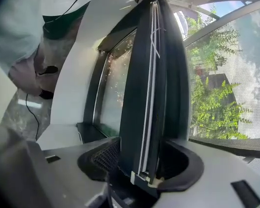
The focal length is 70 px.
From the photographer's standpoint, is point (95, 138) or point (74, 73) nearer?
point (95, 138)

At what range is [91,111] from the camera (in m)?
0.65

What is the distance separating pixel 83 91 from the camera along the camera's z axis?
63.3 cm

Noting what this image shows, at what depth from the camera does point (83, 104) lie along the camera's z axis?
0.63 metres

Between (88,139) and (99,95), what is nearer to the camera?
(88,139)

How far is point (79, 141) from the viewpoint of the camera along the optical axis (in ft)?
1.23

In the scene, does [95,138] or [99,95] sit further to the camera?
[99,95]

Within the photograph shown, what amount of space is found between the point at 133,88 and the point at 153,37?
0.12 metres

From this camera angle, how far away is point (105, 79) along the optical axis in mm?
694

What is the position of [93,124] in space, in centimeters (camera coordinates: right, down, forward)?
(-32.2, 18.2, 64.0)

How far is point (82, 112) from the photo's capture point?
0.63m

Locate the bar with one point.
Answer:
(153, 73)

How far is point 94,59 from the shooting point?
67.0cm

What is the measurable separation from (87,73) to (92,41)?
0.31m

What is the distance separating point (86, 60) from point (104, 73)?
0.22m

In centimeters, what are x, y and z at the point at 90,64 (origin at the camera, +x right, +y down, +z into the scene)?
(-39.2, -37.8, 65.5)

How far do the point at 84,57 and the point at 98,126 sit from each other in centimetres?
65.3

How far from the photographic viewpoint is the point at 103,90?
27.13 inches
